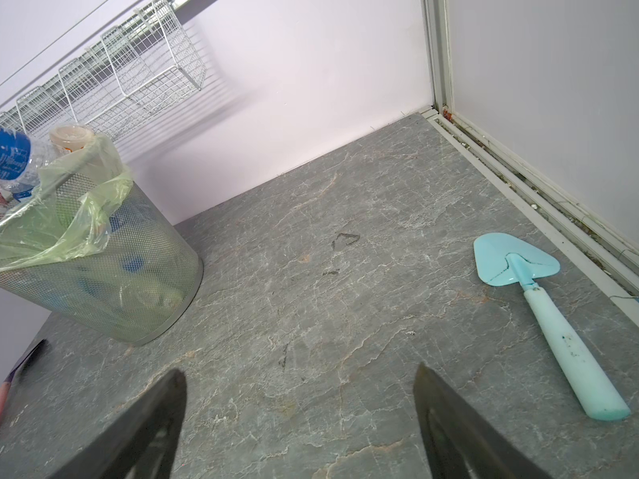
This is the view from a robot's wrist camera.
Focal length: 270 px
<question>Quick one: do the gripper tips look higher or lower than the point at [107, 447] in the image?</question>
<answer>higher</answer>
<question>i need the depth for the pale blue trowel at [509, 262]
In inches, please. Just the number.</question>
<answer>11.5</answer>
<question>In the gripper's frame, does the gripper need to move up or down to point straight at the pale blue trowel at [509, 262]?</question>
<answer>down</answer>
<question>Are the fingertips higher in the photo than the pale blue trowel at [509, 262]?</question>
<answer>no</answer>
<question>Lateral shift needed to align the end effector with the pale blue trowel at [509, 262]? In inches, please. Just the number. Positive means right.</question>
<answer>9.1</answer>
